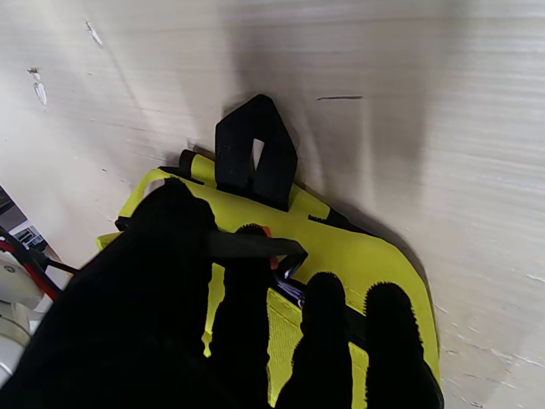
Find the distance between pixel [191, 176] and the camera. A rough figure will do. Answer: 26 centimeters
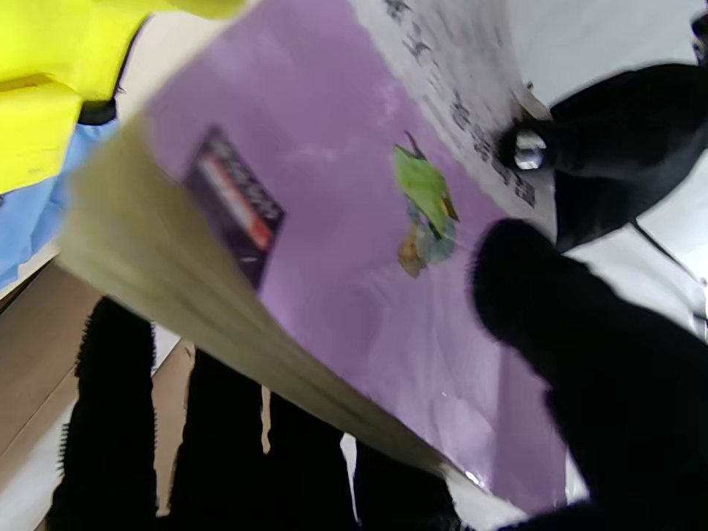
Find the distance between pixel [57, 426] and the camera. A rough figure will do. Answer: 42 centimeters
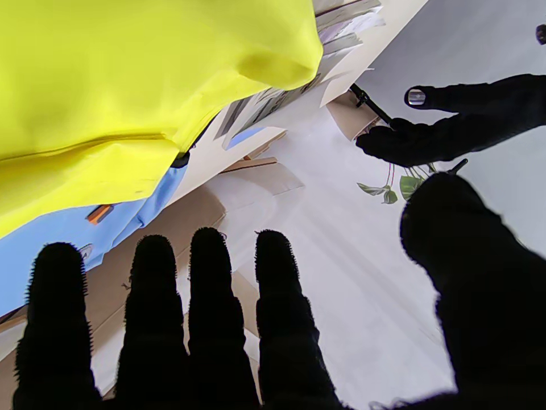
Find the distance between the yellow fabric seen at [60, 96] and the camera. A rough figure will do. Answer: 13 centimeters
